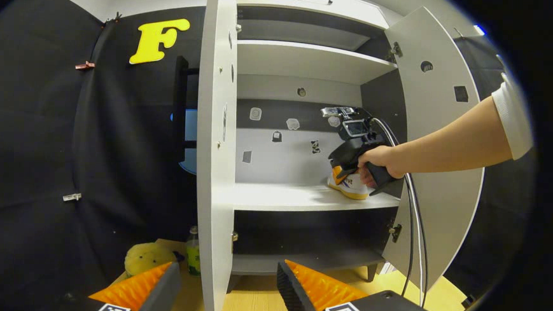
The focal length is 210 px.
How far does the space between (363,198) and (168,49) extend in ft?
3.33

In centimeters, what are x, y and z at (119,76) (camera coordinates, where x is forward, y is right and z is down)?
(66.7, -68.5, -44.8)

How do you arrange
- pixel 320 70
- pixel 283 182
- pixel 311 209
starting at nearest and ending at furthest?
pixel 311 209
pixel 320 70
pixel 283 182

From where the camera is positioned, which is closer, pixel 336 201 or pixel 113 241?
pixel 336 201

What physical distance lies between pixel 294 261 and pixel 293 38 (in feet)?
2.74

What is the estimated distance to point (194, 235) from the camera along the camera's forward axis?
544 mm

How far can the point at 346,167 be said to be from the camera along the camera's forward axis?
478mm

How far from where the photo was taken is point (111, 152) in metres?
0.67

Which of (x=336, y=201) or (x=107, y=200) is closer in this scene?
(x=336, y=201)

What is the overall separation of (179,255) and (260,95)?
742 millimetres

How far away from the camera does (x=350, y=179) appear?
1.683 feet

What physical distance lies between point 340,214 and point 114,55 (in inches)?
51.73

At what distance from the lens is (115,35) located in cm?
63.8

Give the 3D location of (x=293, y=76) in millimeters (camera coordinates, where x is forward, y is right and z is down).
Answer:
(681, 73, -321)

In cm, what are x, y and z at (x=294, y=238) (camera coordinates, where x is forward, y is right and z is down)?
(61.8, 7.3, 30.3)

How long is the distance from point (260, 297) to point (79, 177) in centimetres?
89.8

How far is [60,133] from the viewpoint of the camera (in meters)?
0.47

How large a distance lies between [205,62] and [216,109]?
0.190 ft

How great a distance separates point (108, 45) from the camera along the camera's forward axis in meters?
0.63

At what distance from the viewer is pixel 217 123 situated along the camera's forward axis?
210 millimetres

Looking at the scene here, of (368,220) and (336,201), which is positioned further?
(368,220)

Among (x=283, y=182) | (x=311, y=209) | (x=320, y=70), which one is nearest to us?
(x=311, y=209)

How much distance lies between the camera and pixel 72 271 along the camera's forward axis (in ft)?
1.26
